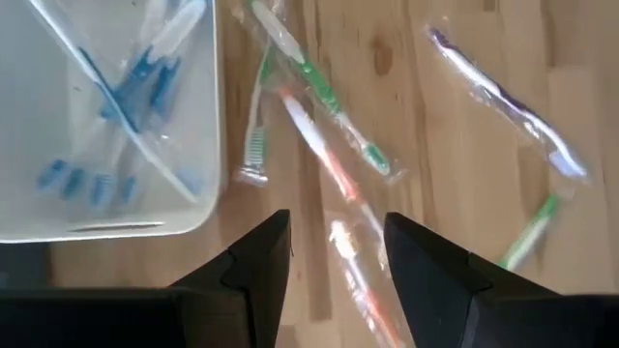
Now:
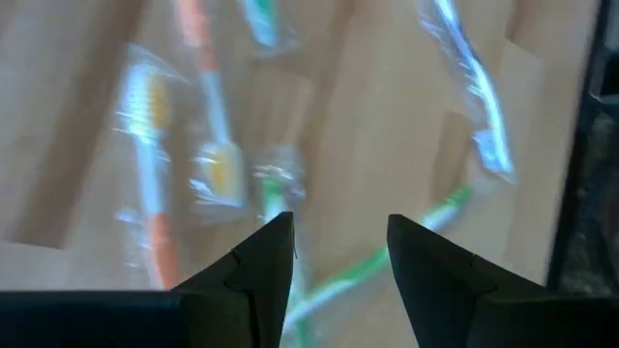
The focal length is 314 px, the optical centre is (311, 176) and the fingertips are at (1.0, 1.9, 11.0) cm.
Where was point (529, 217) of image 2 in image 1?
out of view
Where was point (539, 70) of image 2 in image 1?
[590, 78]
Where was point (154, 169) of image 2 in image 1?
[356, 267]
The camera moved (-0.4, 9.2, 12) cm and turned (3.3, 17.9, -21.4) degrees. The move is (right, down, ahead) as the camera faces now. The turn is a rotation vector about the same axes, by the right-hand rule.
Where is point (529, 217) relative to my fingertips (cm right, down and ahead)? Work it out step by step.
Same point in image 1: out of view, so can't triangulate
Estimated depth ~ 24.0 cm
Right of the camera ~ 16.9 cm
Down from the camera ~ 3.2 cm
Offset = (right, down, depth) - fingertips = (16.9, 3.2, 24.0) - (1.0, 1.9, 11.0) = (15.9, 1.3, 13.0) cm
Between the fingers? no
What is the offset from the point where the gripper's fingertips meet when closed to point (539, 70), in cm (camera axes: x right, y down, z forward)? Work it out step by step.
Same point in image 1: (590, 78)
Lens distortion: small
Corrected for the turn = (590, 78) rotated by (-3.3, -17.9, 21.4) degrees = (459, 185)
Disparity in y = 185 - 70 = 115 px
Pixels from centre = 185 - 176 = 9 px
Depth = (focal length * move down - pixels from centre * move ahead) / disparity = (314 * 9.2 - 9 * 12) / 115 = (2888.8 - 108) / 115 = 2780.8 / 115 = 24.2 cm
Right of the camera ~ 17.8 cm
Down from the camera ~ -8.3 cm
Offset = (right, down, depth) - fingertips = (17.8, -8.3, 24.2) - (1.0, 1.9, 11.0) = (16.8, -10.2, 13.2) cm
Between the fingers? no
